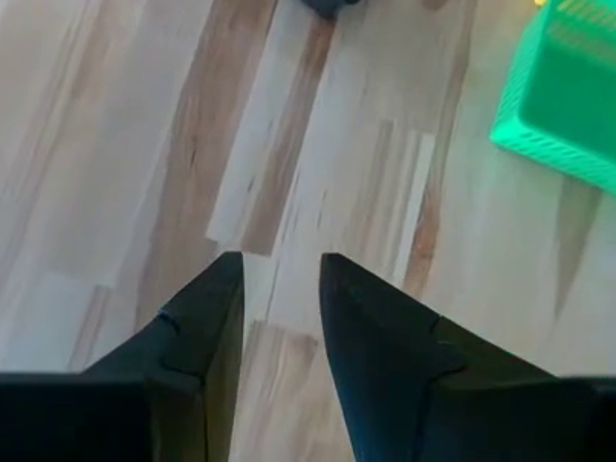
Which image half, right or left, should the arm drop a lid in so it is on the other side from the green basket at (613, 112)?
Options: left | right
left
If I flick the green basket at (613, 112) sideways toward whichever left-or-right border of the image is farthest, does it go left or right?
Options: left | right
left
